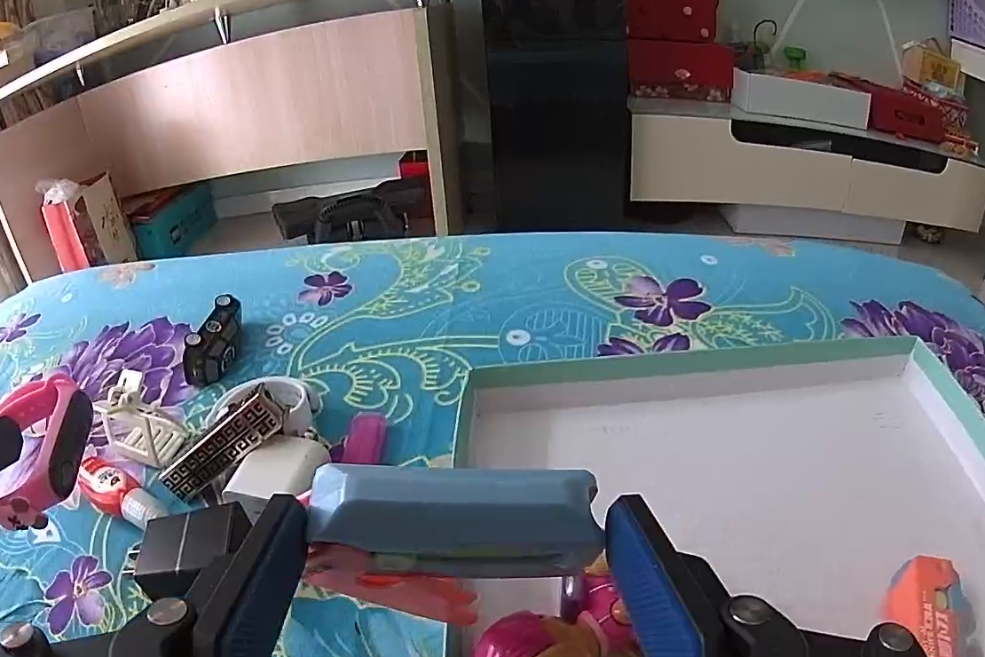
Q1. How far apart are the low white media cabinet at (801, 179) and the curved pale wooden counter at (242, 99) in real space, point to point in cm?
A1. Approx. 155.1 centimeters

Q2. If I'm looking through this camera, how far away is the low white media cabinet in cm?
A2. Approx. 116.5 centimeters

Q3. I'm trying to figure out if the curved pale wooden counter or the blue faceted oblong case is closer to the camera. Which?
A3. The blue faceted oblong case

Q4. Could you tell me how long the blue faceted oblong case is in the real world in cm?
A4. Approx. 6.4 centimeters

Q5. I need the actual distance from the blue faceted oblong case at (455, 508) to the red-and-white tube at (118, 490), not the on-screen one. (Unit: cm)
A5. Approx. 22.9 centimeters

